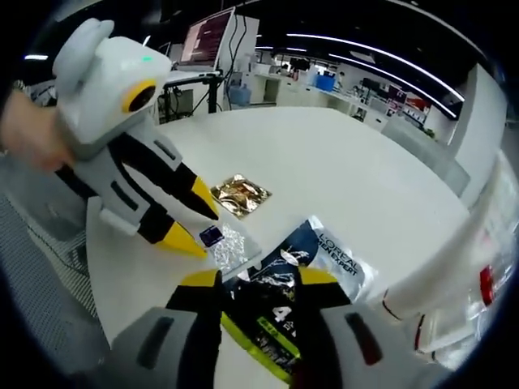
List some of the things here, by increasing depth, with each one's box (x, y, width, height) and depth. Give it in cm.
- black green snack packet: [221, 216, 154, 168], 12.5 cm
- gold foil packet: [211, 174, 61, 45], 22.8 cm
- blue plastic bin: [315, 75, 20, 17], 210.5 cm
- computer monitor: [290, 58, 21, 13], 309.1 cm
- computer monitor: [362, 78, 18, 14], 340.2 cm

